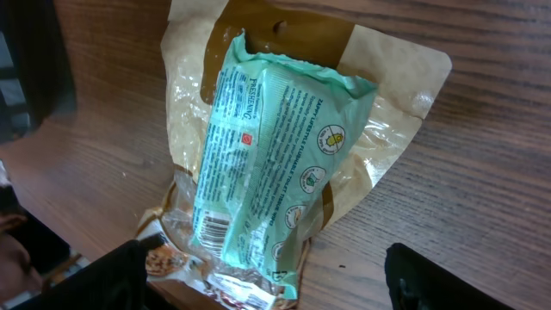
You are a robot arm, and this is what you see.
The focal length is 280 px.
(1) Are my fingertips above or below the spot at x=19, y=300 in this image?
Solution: The fingertips appear above the spot at x=19, y=300 in the image.
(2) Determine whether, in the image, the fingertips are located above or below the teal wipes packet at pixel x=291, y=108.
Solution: In the image, the fingertips are below the teal wipes packet at pixel x=291, y=108.
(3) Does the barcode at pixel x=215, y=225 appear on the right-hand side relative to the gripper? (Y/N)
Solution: N
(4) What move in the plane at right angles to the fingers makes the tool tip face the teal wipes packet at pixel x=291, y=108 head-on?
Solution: 0.8 centimeters right and 3.9 centimeters up, roughly.
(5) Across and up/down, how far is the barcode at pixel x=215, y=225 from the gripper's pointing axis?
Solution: It's 3.1 centimeters left and 2.6 centimeters down.
